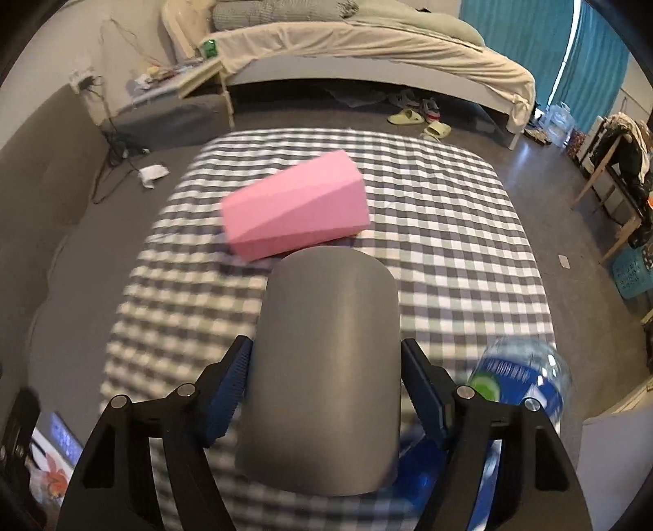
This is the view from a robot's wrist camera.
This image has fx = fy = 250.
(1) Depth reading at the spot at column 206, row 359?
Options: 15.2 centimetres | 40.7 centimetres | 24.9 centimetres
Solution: 15.2 centimetres
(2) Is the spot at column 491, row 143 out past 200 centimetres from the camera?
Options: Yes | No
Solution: No
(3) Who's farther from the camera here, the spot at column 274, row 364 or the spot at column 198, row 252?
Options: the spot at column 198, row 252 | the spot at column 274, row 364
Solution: the spot at column 198, row 252
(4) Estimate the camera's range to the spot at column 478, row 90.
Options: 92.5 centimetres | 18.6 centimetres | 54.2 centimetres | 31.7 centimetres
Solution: 92.5 centimetres
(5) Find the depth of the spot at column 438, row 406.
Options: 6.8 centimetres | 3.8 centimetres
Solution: 6.8 centimetres
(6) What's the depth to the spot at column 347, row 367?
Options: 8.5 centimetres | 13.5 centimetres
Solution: 8.5 centimetres
